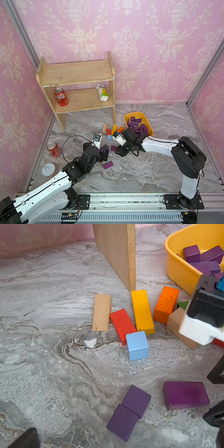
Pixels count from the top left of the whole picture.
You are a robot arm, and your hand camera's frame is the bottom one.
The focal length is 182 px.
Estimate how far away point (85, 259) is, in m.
0.45
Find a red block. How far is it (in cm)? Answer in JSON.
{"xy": [123, 325], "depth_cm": 30.8}
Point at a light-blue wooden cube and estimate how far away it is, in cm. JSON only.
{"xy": [136, 345], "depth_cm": 26.8}
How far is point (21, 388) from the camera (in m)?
0.27
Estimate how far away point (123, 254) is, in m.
0.33
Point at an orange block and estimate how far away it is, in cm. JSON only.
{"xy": [165, 302], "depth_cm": 31.2}
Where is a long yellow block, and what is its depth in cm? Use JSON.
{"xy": [141, 311], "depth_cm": 32.3}
